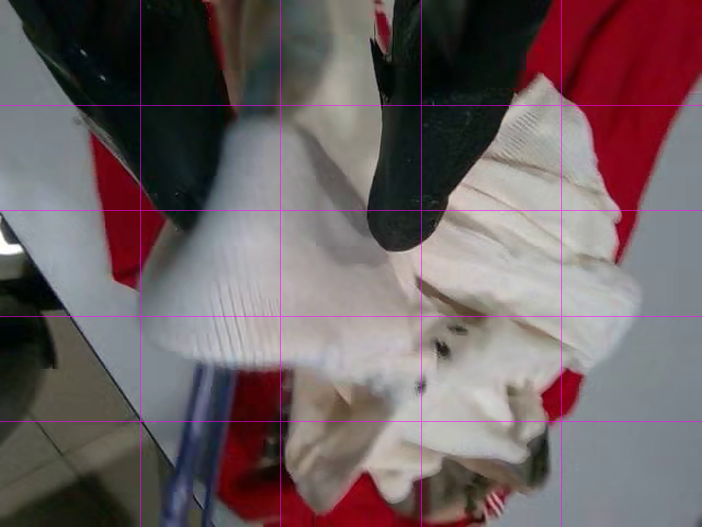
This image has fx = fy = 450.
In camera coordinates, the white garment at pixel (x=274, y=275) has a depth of 3 inches.
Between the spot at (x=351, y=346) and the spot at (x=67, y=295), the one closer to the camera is the spot at (x=351, y=346).
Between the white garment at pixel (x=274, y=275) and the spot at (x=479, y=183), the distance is 8 inches.
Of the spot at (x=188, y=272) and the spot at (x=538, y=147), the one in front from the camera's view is the spot at (x=188, y=272).
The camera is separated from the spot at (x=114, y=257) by 8 inches.
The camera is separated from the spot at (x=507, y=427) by 12 inches.
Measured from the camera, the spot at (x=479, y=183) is 10 inches away.
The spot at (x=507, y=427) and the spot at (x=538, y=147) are 7 inches apart.
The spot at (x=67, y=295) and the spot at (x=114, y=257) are 1 inch apart.
